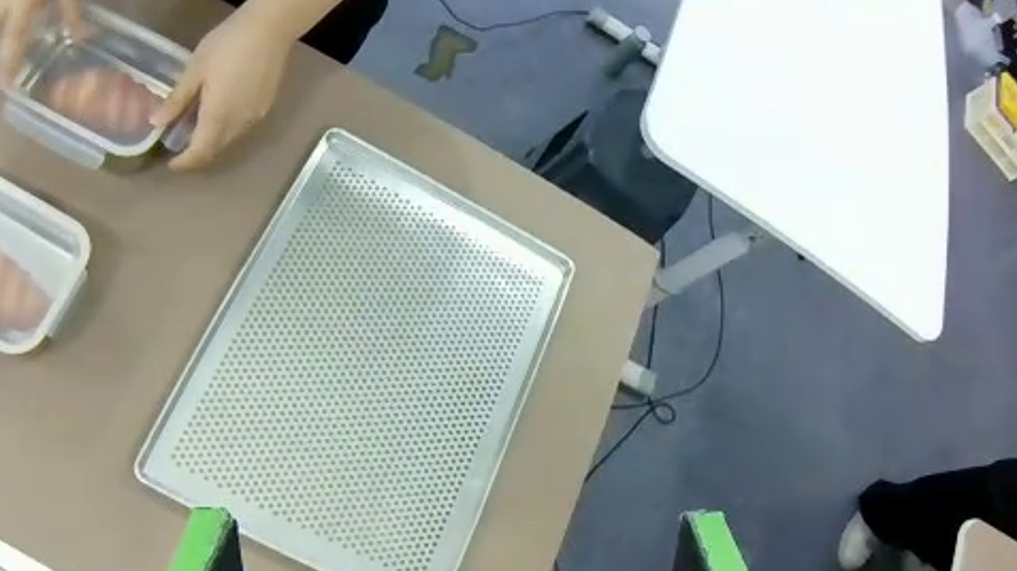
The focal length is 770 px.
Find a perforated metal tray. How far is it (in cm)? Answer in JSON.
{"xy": [344, 405], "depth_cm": 71.8}
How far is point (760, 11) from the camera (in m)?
1.115
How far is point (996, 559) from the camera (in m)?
1.136
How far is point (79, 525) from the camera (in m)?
0.607
